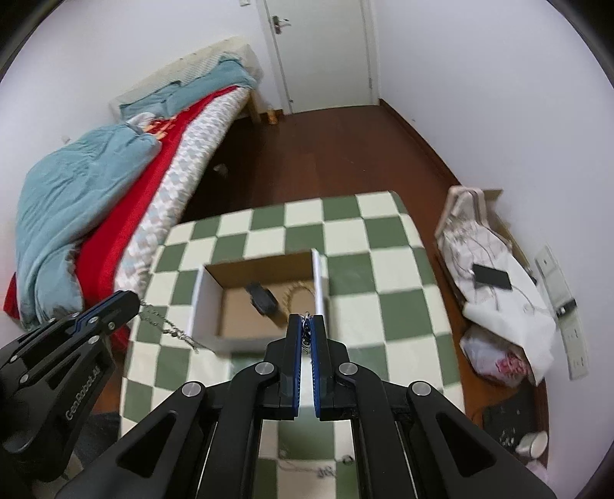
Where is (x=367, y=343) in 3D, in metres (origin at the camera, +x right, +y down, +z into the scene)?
(0.085, 0.114, 0.307)

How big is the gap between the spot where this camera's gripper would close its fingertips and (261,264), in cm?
23.0

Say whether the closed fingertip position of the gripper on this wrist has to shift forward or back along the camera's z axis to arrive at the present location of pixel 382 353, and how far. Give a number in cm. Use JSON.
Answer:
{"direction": "forward", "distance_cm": 16.6}

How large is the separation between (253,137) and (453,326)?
1.923m

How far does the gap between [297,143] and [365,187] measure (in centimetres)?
70.8

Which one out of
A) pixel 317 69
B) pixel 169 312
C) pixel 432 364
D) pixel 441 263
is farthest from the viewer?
pixel 317 69

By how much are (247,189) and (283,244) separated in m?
1.007

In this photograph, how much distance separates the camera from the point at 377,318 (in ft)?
1.067

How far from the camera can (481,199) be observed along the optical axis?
614mm

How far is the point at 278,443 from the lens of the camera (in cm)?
24.2

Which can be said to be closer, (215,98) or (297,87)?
(215,98)

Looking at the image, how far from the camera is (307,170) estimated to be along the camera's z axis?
4.360ft

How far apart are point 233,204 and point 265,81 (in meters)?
1.361

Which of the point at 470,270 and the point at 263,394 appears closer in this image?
the point at 263,394

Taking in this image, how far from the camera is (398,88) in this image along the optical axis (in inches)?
53.32

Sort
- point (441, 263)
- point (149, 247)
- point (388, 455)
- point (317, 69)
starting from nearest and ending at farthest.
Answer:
point (388, 455) → point (149, 247) → point (441, 263) → point (317, 69)

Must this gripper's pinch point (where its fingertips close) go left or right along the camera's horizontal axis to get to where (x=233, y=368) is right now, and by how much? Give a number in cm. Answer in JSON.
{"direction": "left", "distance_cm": 10.7}

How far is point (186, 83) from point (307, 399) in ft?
7.657

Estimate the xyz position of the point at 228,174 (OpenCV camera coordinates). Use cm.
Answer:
(-51.5, -57.5, 145.6)

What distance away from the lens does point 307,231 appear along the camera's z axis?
442mm

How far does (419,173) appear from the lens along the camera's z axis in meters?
1.195

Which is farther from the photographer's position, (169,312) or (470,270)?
(470,270)

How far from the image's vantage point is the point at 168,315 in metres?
0.382

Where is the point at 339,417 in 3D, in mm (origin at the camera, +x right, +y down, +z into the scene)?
(11, 52, 65)

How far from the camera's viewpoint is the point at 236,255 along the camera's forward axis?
1.438ft

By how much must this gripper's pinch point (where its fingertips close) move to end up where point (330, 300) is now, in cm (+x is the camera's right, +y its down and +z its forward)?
(3.7, 2.4, 22.5)

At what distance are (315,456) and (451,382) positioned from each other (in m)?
0.207
